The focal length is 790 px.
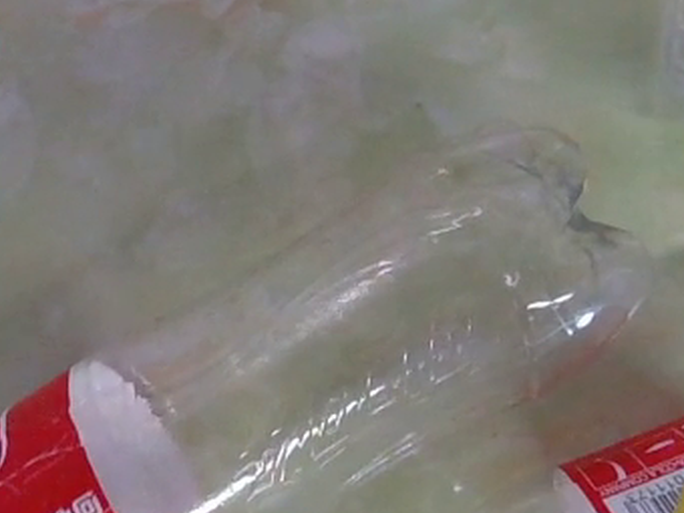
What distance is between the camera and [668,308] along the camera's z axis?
0.213m

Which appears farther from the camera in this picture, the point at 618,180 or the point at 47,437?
the point at 618,180

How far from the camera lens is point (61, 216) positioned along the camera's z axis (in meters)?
0.222

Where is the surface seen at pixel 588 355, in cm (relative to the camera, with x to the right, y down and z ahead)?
(6.3, 2.5, 21.3)

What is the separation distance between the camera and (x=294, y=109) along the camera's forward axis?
0.726 feet

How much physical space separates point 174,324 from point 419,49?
0.103 metres

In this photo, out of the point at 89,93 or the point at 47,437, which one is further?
the point at 89,93

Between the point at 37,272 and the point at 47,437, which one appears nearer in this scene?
the point at 47,437

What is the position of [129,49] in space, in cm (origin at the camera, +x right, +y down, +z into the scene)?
(-6.2, -6.1, 22.5)

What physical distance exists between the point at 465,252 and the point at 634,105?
60 mm

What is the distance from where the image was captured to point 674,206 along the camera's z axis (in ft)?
0.705

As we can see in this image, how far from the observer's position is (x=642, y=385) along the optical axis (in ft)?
0.694

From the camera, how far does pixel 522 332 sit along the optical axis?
0.214 meters

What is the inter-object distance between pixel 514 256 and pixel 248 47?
0.094 metres

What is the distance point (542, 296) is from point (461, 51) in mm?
70

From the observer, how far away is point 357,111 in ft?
0.723

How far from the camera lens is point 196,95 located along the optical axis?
22.3 cm

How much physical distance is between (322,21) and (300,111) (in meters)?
0.027

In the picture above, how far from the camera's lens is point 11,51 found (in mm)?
227

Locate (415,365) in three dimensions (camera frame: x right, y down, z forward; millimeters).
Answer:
(19, 29, 214)

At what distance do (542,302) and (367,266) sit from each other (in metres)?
0.047
